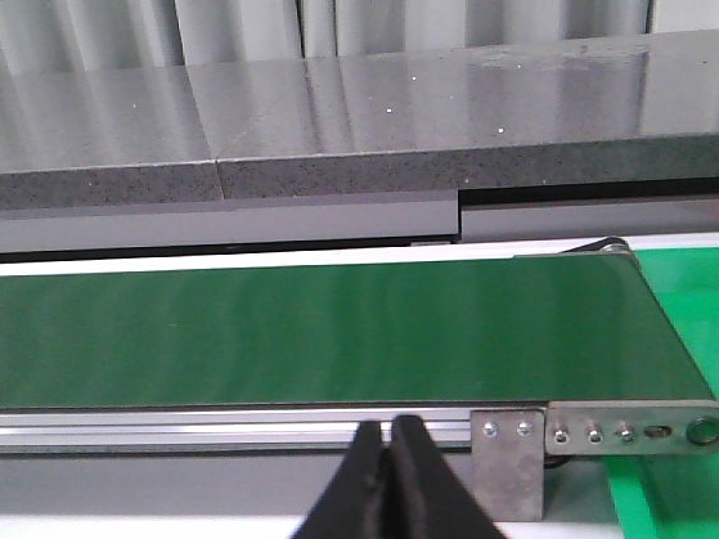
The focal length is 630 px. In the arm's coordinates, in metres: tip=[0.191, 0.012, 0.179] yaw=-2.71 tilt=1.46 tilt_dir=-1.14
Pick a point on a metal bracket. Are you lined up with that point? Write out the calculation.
Metal bracket: pixel (509, 457)
Where the gripper would land, going straight down: below the image
Gap right in the image ≈ 0.049 m
Gap up in the image ≈ 0.142 m
Image right, in the arm's axes = (cos(yaw), sin(yaw)) = (cos(-2.71), sin(-2.71)) = (-0.908, -0.418)
Image up, in the arm's axes = (-sin(yaw), cos(yaw)) = (0.418, -0.908)
Move = gap right · image right + gap up · image up = 0.049 · (-0.908, -0.418) + 0.142 · (0.418, -0.908) = (0.015, -0.149) m
New position = tip + move = (0.191, 0.012) + (0.015, -0.149) = (0.206, -0.137) m
Length of the move = √(0.015² + (-0.149)²) = 0.150 m
Lined up (within 0.02 m)? 0.150 ≥ 0.02, so no
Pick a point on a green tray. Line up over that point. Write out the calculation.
Green tray: pixel (710, 515)
Where the gripper would land, going straight down: below the image
Gap right in the image ≈ 0.144 m
Gap up in the image ≈ 0.136 m
Image right, in the arm's axes = (cos(yaw), sin(yaw)) = (cos(-2.71), sin(-2.71)) = (-0.908, -0.418)
Image up, in the arm's axes = (-sin(yaw), cos(yaw)) = (0.418, -0.908)
Move = gap right · image right + gap up · image up = 0.144 · (-0.908, -0.418) + 0.136 · (0.418, -0.908) = (-0.074, -0.184) m
New position = tip + move = (0.191, 0.012) + (-0.074, -0.184) = (0.117, -0.172) m
Length of the move = √((-0.074)² + (-0.184)²) = 0.198 m
Already lined up (within 0.02 m)? 0.198 ≥ 0.02, so no
